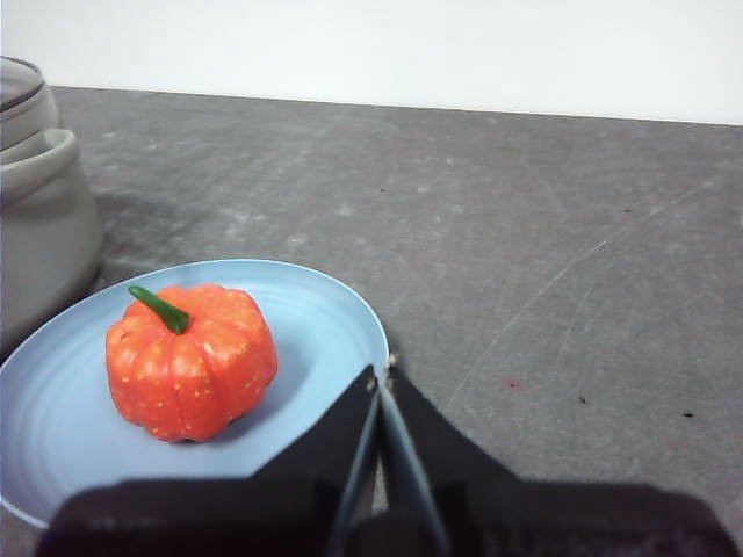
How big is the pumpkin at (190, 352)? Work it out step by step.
Real span ≈ 7.7 cm
Edges: (186, 288), (196, 440)
Apparent span = √((196 - 186)² + (440 - 288)²) = 152 px
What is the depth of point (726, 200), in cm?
48.3
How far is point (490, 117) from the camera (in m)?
0.702
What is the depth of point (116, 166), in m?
0.565
